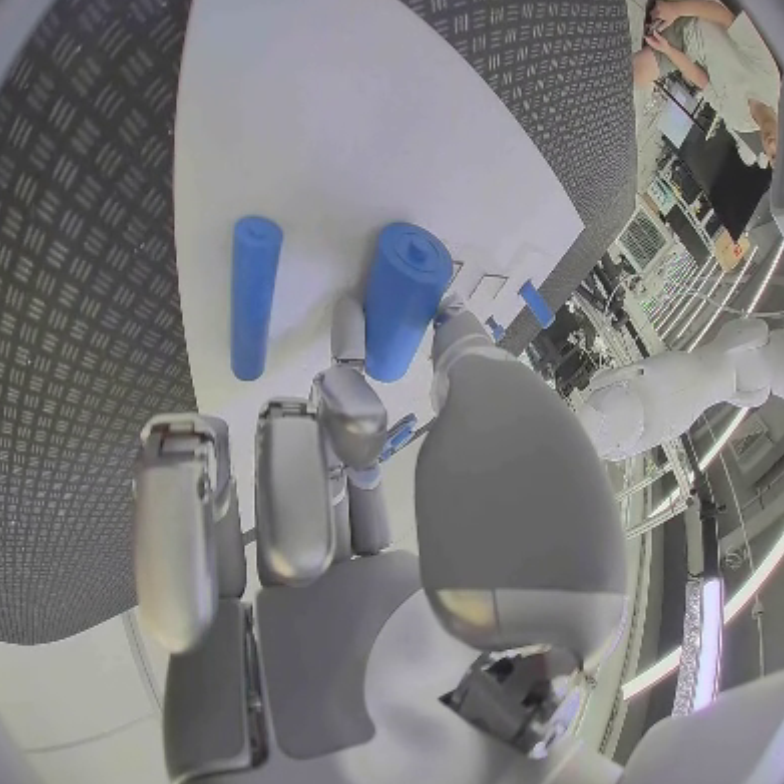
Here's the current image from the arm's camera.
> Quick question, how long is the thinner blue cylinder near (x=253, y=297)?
It comes to about 5.2 centimetres.
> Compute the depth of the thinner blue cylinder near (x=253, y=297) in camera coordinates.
Estimated at 7.6 centimetres.
